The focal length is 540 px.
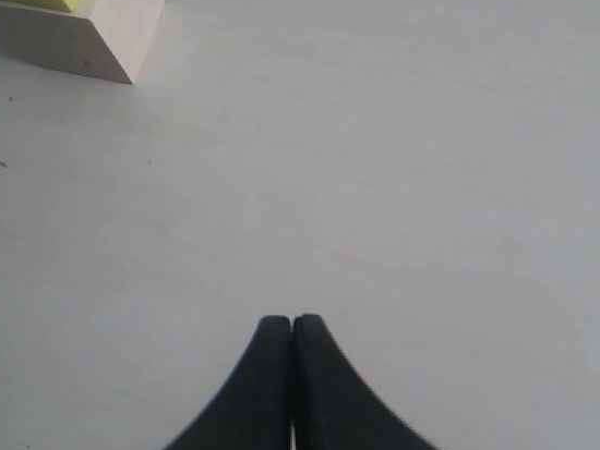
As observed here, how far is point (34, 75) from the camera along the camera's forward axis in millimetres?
422

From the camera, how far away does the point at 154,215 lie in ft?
1.252

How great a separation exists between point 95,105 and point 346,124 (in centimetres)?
19.4

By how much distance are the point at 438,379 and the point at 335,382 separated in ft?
0.881

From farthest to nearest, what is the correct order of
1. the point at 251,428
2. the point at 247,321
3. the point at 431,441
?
the point at 247,321 > the point at 431,441 > the point at 251,428

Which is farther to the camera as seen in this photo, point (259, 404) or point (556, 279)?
point (556, 279)

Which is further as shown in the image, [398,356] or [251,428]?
[398,356]

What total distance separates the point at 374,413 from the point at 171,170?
335mm

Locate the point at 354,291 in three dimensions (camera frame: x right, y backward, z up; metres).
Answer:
(0.035, -0.355, -0.044)

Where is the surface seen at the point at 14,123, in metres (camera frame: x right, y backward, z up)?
(-0.220, -0.411, 0.078)

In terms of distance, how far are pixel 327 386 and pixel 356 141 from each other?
0.315 metres

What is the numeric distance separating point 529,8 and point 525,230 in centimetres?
17.8

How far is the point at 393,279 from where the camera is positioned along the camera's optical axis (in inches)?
14.02

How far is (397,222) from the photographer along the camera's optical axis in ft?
1.206

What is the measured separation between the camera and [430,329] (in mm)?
345

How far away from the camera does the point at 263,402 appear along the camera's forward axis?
0.083m

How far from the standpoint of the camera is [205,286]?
1.193ft

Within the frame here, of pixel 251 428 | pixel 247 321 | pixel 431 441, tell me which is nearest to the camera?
pixel 251 428

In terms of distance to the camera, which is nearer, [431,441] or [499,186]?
[431,441]

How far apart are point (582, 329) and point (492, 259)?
0.212ft

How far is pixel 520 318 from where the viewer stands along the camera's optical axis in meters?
0.343

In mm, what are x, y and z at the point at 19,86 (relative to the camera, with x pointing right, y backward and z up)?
(-223, -420, 110)

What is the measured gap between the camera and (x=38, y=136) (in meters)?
0.406
